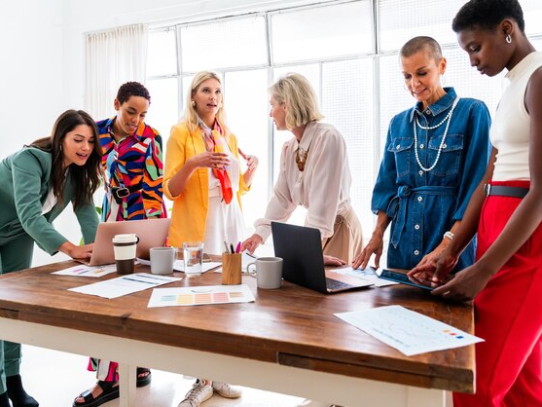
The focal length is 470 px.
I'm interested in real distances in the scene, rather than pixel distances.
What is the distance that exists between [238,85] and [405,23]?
1.73m

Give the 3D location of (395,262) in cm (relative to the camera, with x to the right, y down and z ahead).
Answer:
(50, 23, 185)

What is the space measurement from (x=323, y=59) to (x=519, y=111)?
3.41m

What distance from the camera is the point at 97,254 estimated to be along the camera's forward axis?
179 cm

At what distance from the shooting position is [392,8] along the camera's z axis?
4139 mm

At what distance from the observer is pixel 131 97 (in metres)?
2.57

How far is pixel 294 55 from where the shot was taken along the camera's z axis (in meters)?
4.59

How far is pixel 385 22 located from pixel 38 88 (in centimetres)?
367

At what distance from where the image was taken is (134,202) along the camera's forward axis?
8.47 ft

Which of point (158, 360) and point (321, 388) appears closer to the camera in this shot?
point (321, 388)

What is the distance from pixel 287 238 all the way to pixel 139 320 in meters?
0.54

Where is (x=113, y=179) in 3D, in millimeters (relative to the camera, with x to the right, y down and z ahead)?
(-875, -132, 2583)

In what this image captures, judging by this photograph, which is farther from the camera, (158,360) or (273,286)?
(273,286)

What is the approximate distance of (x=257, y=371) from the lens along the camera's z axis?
104 centimetres

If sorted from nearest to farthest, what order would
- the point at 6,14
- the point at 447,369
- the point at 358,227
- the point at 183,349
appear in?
the point at 447,369
the point at 183,349
the point at 358,227
the point at 6,14

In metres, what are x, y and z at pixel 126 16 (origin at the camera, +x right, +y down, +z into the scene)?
(-1.56, -2.01, 5.00)

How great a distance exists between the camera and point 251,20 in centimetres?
469

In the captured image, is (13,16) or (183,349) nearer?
(183,349)

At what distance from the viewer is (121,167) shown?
256 cm

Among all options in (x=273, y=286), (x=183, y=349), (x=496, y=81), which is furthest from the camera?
(x=496, y=81)

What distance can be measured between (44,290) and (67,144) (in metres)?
0.90

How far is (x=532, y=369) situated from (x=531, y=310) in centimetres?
23

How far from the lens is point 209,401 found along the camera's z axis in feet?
8.00
